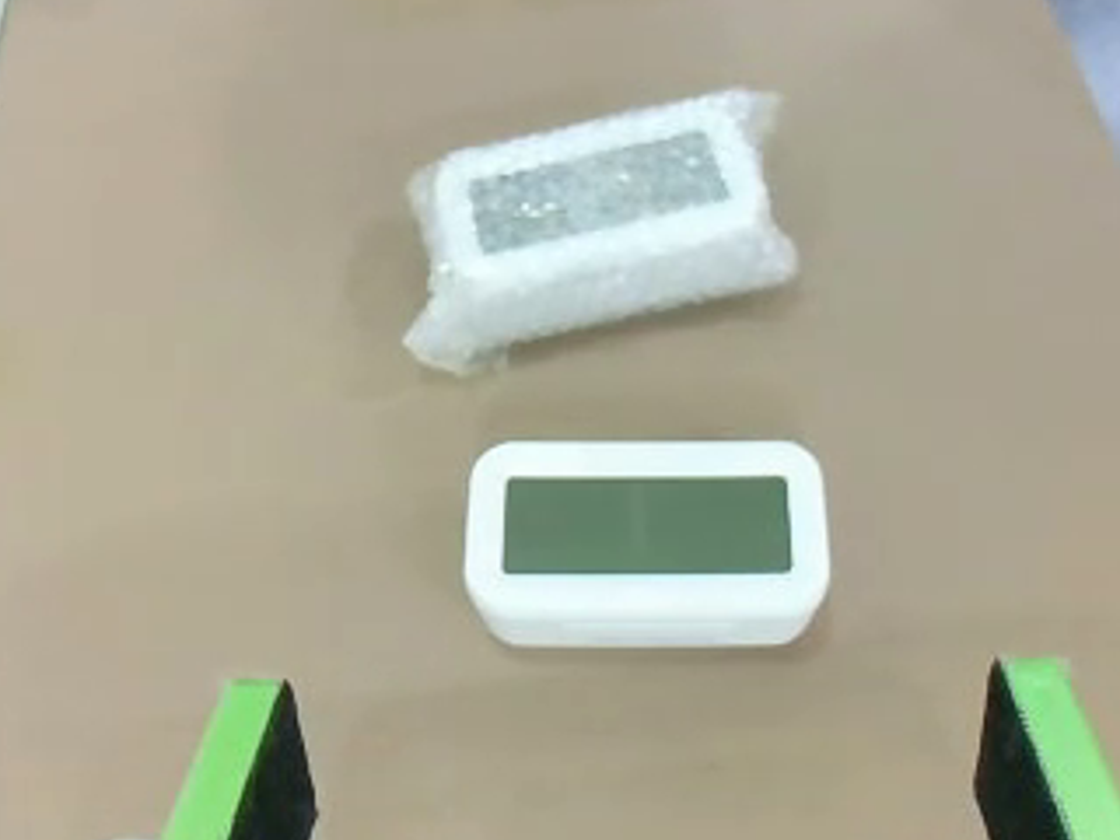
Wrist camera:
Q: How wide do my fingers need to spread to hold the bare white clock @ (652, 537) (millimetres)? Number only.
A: 78
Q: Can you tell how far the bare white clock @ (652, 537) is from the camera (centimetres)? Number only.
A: 47.3
